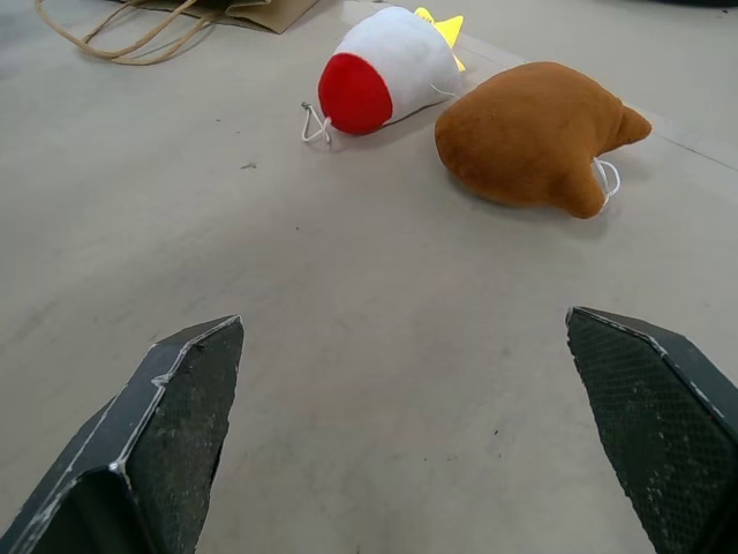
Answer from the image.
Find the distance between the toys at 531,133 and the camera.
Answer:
209 millimeters
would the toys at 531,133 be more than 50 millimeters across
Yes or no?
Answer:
yes
